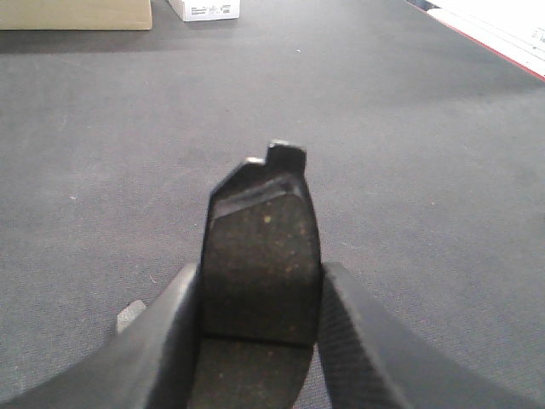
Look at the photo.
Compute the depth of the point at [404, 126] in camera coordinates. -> 675 millimetres.
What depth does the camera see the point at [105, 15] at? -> 883 millimetres.
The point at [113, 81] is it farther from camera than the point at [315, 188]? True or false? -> True.
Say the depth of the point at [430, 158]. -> 604 millimetres.
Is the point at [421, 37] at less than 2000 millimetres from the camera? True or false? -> True.
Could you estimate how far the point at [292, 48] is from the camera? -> 909 millimetres.
